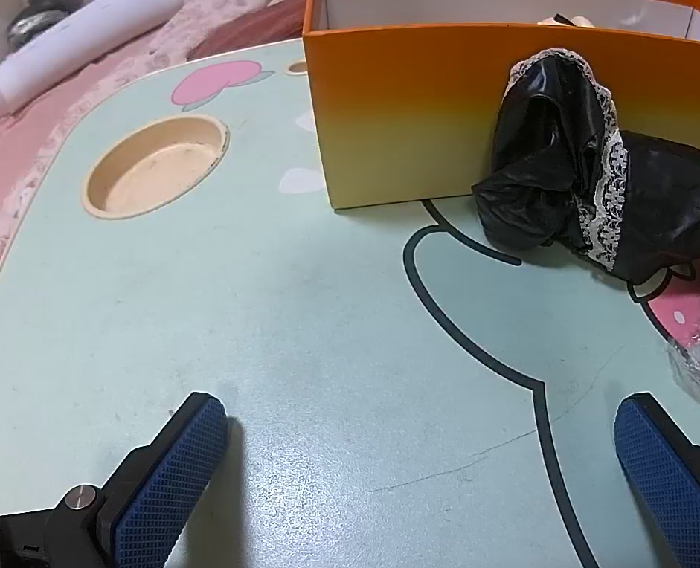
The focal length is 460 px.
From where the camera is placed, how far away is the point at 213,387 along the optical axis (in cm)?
12.5

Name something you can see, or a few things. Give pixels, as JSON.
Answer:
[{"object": "orange box", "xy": [497, 118]}, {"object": "black lace-trimmed cloth", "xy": [593, 184]}]

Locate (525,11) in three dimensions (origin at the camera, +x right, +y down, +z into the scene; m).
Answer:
(0.090, -0.148, 0.202)

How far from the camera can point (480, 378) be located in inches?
4.61

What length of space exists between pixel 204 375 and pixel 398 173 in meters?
0.088

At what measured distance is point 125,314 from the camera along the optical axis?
14.6 centimetres

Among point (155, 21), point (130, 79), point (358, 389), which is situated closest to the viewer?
point (358, 389)

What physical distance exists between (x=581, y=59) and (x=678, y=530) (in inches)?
4.62

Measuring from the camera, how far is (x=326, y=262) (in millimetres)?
149

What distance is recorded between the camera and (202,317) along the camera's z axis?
14.2cm

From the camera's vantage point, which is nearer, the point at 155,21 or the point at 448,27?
the point at 448,27

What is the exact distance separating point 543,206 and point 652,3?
0.201 m

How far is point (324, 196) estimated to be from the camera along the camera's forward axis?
17.0cm

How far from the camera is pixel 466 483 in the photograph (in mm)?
100

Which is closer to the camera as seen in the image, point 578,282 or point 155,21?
point 578,282

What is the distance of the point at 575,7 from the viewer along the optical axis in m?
0.198

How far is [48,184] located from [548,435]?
259 millimetres

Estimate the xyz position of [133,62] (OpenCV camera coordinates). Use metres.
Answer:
(-0.366, -0.348, 0.625)
